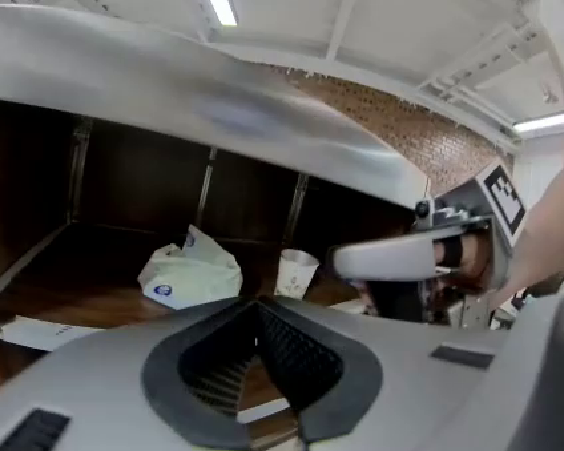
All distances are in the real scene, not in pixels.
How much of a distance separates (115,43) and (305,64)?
9.328 feet

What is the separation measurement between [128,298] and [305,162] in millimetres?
315

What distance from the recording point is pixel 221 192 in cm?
57.3

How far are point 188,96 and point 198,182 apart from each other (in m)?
0.434

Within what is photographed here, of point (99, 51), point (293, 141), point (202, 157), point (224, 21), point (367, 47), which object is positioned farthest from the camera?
point (367, 47)

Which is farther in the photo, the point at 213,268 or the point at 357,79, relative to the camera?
the point at 357,79

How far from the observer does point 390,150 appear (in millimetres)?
296

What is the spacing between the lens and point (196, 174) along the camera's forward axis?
0.516m

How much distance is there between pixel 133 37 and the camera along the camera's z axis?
0.084m

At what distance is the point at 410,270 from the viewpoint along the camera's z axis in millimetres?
139

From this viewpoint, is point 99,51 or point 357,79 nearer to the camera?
point 99,51

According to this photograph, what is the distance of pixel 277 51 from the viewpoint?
2.060 meters

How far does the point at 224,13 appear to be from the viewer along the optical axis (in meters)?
1.247

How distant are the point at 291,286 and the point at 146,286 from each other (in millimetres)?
243

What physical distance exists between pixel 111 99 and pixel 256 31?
297.2 cm

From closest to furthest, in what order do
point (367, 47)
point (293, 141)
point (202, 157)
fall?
point (293, 141) < point (202, 157) < point (367, 47)

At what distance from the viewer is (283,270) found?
361 mm

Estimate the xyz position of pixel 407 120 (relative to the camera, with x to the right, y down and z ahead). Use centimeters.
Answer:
(177.3, -136.2, 236.8)

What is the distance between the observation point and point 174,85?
0.381 ft

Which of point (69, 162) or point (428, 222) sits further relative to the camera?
point (69, 162)

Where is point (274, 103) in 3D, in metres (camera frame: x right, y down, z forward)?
(-0.004, -0.115, 0.168)

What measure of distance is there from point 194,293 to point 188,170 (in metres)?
0.364

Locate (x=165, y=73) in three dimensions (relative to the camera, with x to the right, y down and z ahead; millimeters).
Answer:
(-85, -115, 109)
